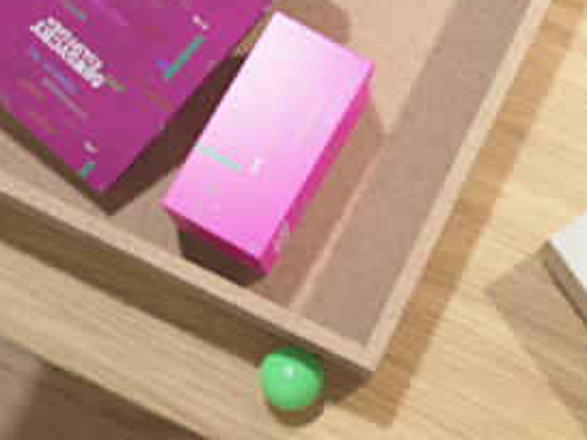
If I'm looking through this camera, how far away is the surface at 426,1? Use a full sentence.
From the viewpoint of this photo, the surface at 426,1 is 923 millimetres away.
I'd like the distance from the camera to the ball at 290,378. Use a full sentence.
From the lens, the ball at 290,378 is about 844 millimetres away.
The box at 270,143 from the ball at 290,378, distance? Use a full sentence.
The estimated distance from the ball at 290,378 to the box at 270,143 is 144 millimetres.
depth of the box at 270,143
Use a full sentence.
The camera's distance to the box at 270,143 comes out to 831 millimetres.
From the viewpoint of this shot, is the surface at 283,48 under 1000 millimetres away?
yes
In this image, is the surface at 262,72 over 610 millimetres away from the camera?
yes
